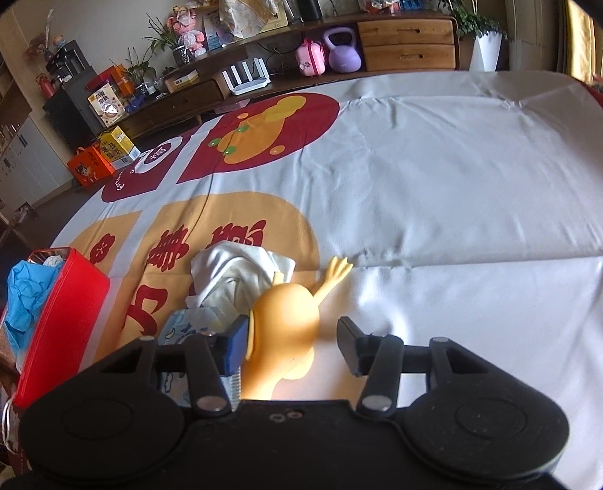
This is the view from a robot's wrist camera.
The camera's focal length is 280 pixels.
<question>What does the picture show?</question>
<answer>A black gripper is over a table with a white, red and orange printed cover, facing an orange toy and some crumpled white material, with a wooden cabinet and plants in the background.</answer>
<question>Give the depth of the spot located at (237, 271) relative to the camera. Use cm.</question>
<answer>19.9</answer>
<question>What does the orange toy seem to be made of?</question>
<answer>rubber or soft plastic</answer>
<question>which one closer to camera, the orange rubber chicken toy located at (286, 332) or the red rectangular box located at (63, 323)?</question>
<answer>orange rubber chicken toy</answer>
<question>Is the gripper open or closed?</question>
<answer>open</answer>
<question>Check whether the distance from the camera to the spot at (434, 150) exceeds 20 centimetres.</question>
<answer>Yes</answer>
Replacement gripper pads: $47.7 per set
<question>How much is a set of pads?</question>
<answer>$47.7</answer>
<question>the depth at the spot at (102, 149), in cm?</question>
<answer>167.1</answer>
